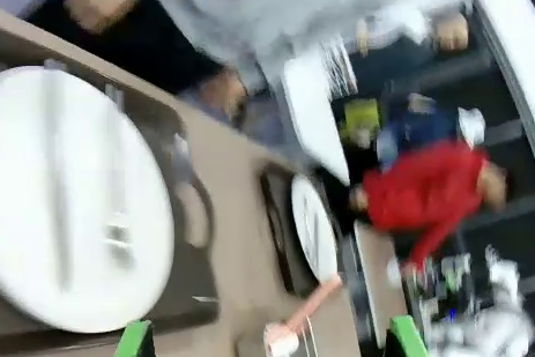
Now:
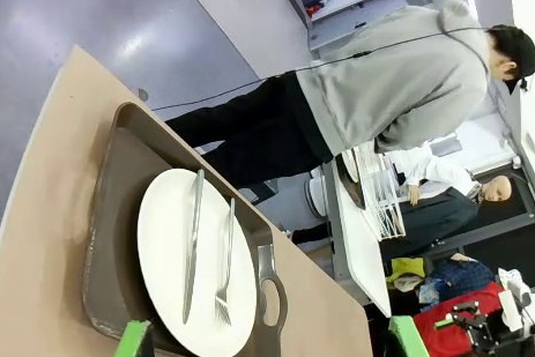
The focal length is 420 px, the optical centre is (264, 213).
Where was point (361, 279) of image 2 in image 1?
[310, 145]
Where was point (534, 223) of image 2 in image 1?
[491, 72]
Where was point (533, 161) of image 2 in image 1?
[486, 5]
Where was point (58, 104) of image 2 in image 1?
out of view
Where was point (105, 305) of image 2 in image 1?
out of view
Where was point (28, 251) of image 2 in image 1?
out of view
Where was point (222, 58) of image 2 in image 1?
out of view
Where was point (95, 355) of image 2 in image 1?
out of view
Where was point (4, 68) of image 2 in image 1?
out of view
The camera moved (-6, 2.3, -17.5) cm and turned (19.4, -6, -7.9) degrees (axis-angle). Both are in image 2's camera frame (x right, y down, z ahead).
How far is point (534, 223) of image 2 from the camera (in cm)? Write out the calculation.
Same point in image 1: (491, 72)
Lens distortion: too large to triangulate
Estimated depth ≈ 399.2 cm
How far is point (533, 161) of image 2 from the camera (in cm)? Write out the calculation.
Same point in image 1: (486, 5)
Lens distortion: too large to triangulate
Estimated depth ≈ 397.1 cm
